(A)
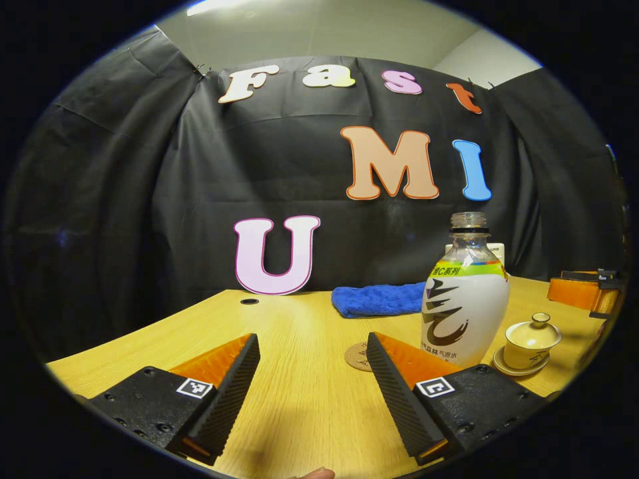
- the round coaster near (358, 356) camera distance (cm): 29
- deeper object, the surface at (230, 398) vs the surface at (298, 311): surface at (298, 311)
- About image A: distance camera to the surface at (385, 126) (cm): 67
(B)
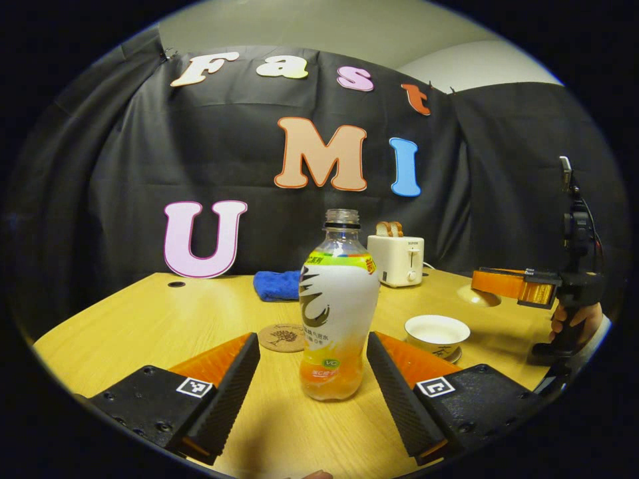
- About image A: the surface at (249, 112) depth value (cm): 67
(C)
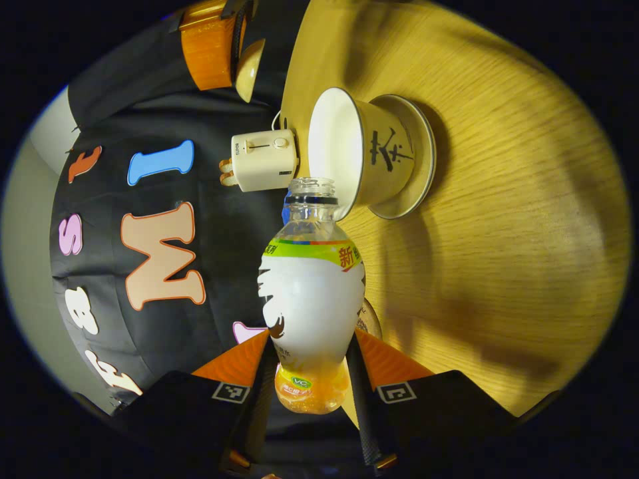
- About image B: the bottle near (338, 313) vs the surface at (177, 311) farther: surface at (177, 311)
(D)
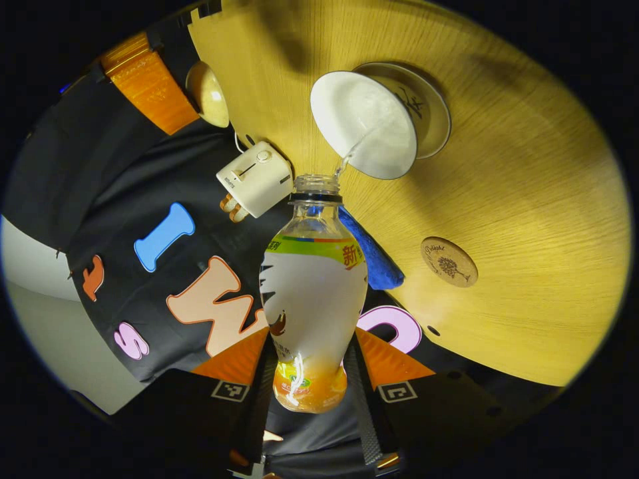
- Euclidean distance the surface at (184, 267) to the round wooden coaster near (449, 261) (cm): 72
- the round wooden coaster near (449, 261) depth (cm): 28
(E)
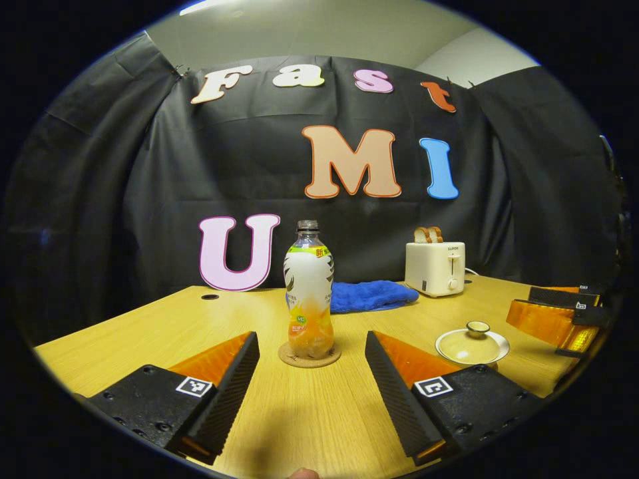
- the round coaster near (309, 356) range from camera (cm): 23
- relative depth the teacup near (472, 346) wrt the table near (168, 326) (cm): -10
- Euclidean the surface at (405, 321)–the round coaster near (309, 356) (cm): 22
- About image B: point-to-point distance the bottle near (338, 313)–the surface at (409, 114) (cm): 108
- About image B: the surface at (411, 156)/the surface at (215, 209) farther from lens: surface at (411, 156)
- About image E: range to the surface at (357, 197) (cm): 71
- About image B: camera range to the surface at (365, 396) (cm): 18
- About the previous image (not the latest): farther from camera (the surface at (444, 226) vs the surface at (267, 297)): surface at (444, 226)
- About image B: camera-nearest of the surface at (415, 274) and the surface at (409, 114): surface at (415, 274)
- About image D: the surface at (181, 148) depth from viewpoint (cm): 56
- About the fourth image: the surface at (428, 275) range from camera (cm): 37
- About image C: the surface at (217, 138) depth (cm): 61
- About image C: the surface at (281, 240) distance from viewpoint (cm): 10
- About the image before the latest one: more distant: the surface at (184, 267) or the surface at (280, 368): surface at (184, 267)
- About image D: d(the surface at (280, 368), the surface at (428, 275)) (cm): 35
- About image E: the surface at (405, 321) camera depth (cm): 36
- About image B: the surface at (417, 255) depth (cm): 62
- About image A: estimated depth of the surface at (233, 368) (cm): 9
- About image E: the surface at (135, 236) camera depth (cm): 64
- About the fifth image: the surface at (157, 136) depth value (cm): 64
